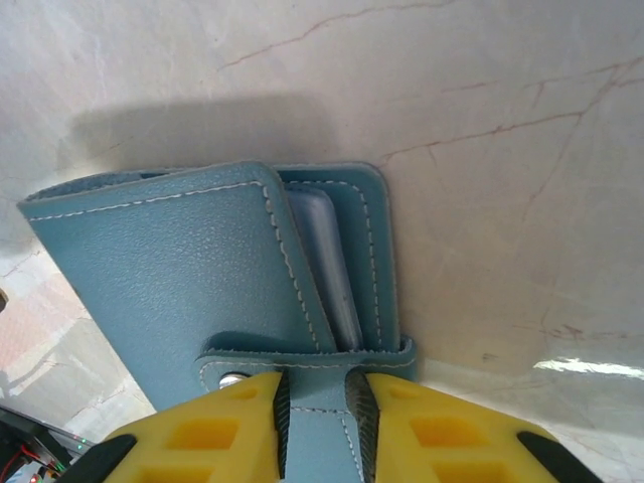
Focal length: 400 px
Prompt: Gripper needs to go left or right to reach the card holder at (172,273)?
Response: Left

